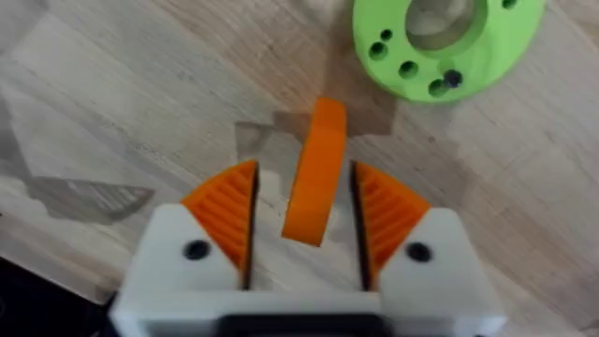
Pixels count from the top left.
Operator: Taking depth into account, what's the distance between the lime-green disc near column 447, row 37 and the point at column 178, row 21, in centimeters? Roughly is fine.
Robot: Roughly 15 cm.
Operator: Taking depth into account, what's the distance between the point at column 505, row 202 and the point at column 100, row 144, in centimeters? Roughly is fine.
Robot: Roughly 30 cm.
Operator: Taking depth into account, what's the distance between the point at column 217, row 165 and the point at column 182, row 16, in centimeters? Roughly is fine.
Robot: Roughly 10 cm.
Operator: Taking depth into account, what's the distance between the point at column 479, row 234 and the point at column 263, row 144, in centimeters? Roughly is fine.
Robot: Roughly 18 cm.
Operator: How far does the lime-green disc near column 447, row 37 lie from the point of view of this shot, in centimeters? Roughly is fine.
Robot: Close to 19 cm.
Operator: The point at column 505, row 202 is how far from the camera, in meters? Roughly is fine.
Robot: It's roughly 0.25 m from the lens.
